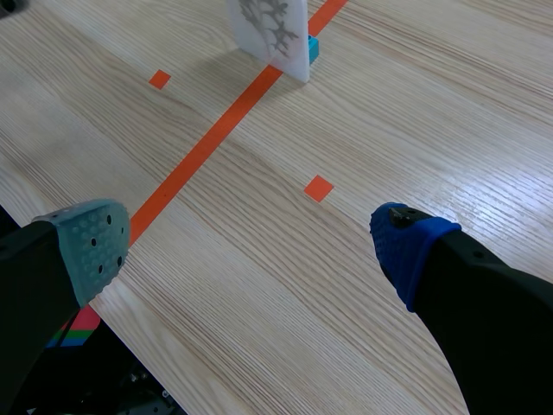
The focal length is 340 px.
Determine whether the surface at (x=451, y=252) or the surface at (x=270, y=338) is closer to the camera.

The surface at (x=451, y=252)

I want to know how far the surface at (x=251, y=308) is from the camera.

Roughly 28 centimeters

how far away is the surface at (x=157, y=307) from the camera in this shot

Roughly 30 centimeters

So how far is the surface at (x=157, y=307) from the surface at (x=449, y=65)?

Roughly 35 centimeters

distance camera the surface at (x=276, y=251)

Roughly 30 centimeters

